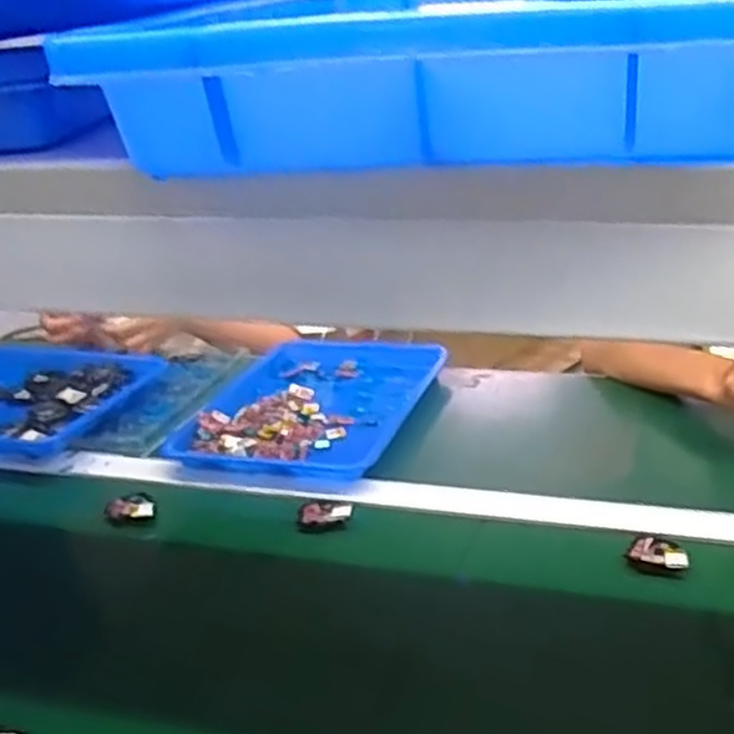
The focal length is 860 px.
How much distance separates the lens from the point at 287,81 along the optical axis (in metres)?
0.262

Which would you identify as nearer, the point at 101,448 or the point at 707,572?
the point at 707,572

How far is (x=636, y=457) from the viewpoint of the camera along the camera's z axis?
0.953 metres

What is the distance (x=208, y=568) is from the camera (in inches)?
50.43

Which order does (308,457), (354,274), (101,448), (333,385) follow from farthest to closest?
(333,385) > (101,448) > (308,457) > (354,274)

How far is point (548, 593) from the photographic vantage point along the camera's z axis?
759 mm

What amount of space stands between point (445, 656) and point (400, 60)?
628mm

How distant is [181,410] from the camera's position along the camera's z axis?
1078mm

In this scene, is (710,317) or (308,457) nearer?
(710,317)

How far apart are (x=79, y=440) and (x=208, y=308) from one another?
0.731 m

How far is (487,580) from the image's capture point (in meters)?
0.766

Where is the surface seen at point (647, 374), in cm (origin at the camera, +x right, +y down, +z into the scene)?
(33.0, 0.8, 98.5)

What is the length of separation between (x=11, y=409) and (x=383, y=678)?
612mm

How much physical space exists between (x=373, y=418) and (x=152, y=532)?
272 mm

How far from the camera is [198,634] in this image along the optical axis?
128.0 cm

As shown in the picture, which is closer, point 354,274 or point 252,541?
point 354,274

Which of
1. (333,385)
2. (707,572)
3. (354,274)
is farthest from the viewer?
(333,385)

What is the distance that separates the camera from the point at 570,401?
1.009 meters

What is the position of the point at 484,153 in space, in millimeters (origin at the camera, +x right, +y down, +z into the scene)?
(35, -63, 261)

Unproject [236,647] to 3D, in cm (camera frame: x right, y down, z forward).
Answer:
(-19.2, 41.4, 126.7)

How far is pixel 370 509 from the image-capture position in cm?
81.5

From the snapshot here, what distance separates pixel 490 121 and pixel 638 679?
681mm
